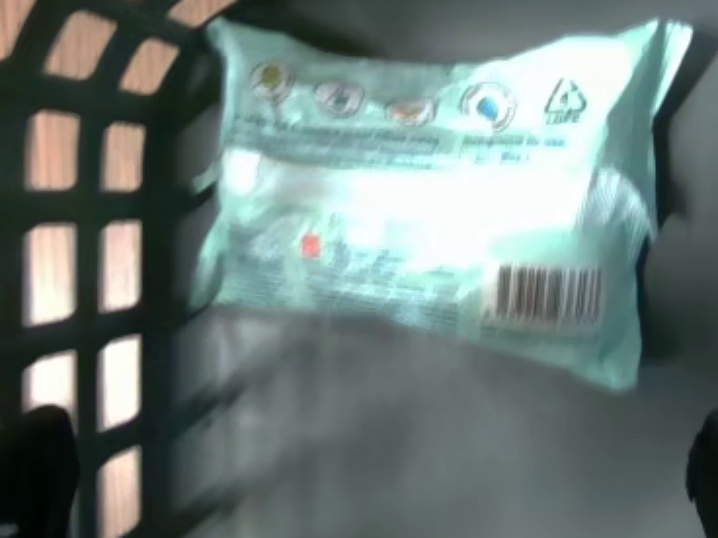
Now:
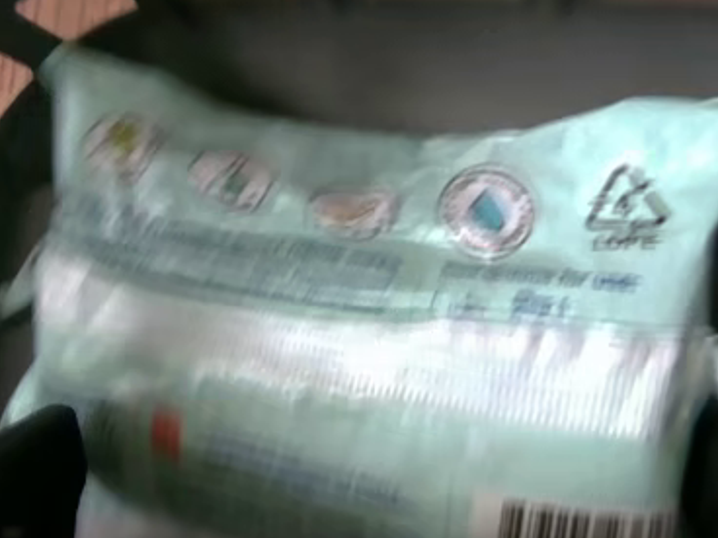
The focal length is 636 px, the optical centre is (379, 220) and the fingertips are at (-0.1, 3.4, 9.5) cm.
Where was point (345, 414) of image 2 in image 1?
[411, 227]
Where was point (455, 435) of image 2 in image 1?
[472, 233]
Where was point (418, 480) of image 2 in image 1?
[453, 259]
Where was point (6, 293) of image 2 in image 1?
[199, 181]
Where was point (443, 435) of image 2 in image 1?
[465, 234]
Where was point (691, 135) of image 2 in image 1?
[601, 57]
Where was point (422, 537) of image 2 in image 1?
[456, 290]
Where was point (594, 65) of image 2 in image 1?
[530, 5]
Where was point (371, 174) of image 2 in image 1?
[420, 89]
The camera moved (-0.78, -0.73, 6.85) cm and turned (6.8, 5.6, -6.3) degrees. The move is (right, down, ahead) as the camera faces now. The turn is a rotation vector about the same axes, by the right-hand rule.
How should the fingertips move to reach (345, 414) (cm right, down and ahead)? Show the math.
In image 1: (411, 227)
Lens distortion: small
Without the rotation = (411, 227) rotated by (-6.8, -5.6, 6.3) degrees = (344, 303)
Parallax in y = 303 − 414 = -111 px
Pixels from centre = 303 − 220 = 83 px
Depth = (focal length × move down − pixels from centre × move ahead) / parallax = (636 × (-0.73) − 83 × 6.85) / (-111) = (-464.28 − 568.55) / (-111) = -1032.83 / (-111) = 9.3 cm
Right of the camera = (x − centre x) × depth / focal length = (345 − 379) × 9.3 / 636 = -0.5 cm
Down from the camera = (y − centre y) × depth / focal length = (414 − 220) × 9.3 / 636 = 2.8 cm
Offset = (right, down, depth) − fingertips = (-0.5, 2.8, 9.3) − (-0.1, 3.4, 9.5) = (-0.4, -0.6, -0.2) cm
If I closed now, would that point be between the fingertips? yes
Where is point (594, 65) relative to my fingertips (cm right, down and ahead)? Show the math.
In image 1: (530, 5)
Lens distortion: small
Without the rotation = (530, 5) rotated by (-6.8, -5.6, 6.3) degrees = (480, 103)
Parallax in x = 480 − 594 = -114 px
Pixels from centre = 480 − 379 = 101 px
Depth = (focal length × move right − pixels from centre × move ahead) / parallax = (636 × (-0.78) − 101 × 6.85) / (-114) = (-496.08 − 691.85) / (-114) = -1187.93 / (-114) = 10.4 cm
Right of the camera = (x − centre x) × depth / focal length = (594 − 379) × 10.4 / 636 = 3.5 cm
Down from the camera = (y − centre y) × depth / focal length = (65 − 220) × 10.4 / 636 = -2.5 cm
Offset = (right, down, depth) − fingertips = (3.5, -2.5, 10.4) − (-0.1, 3.4, 9.5) = (3.6, -5.9, 0.9) cm
If I closed now, would that point be between the fingertips? no
